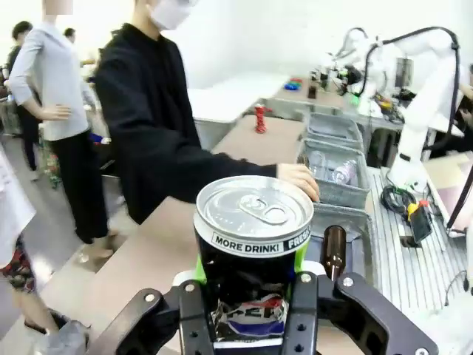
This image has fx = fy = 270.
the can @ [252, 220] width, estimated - 5 cm
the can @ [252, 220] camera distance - 11 cm
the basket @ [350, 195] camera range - 65 cm
